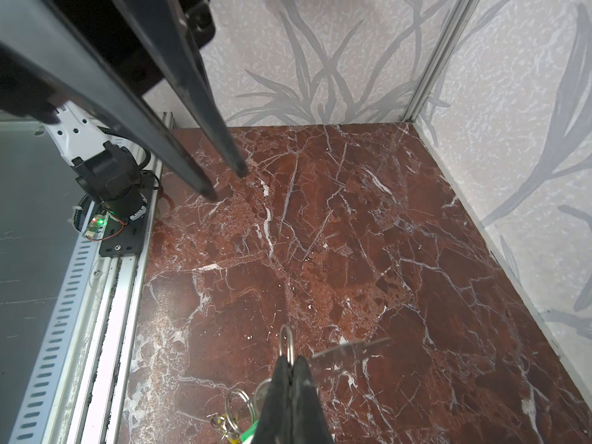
Operator: Estimate the camera's range to the spot at (474, 194). Measure in millimeters. Tell me briefly.
Robot: 632 millimetres from the camera.
Operator: Work out which of the spot at (60, 287) and the spot at (194, 32) is closer to the camera. Answer in a sentence.
Robot: The spot at (194, 32) is the nearer one.
Operator: Estimate the camera's range to the spot at (319, 27). Measure in millimeters. Answer in a sentence.
Robot: It's 601 millimetres away.
Operator: Guess how far the spot at (170, 226) is from the lens. Measure in millimeters. Tell me briefly.
Robot: 502 millimetres from the camera.
